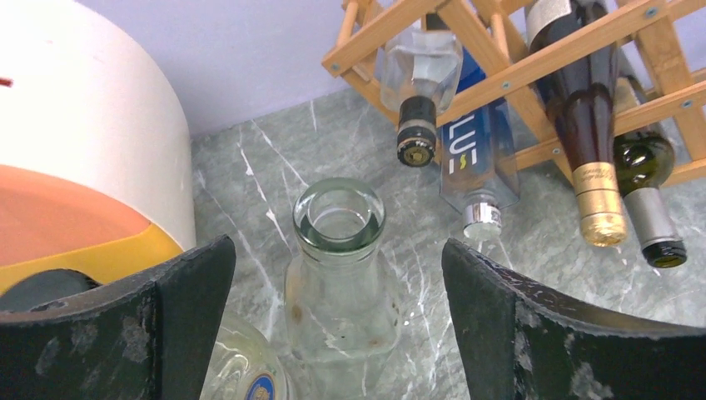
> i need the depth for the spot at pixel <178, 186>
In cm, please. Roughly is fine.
About 26 cm.
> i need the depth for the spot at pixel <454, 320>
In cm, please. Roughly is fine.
About 13 cm.
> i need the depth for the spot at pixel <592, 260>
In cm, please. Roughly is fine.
About 39 cm.
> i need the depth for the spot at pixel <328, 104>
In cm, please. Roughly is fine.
About 53 cm.
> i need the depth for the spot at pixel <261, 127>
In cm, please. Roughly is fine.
About 50 cm.
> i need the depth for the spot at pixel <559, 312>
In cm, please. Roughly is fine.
About 7 cm.
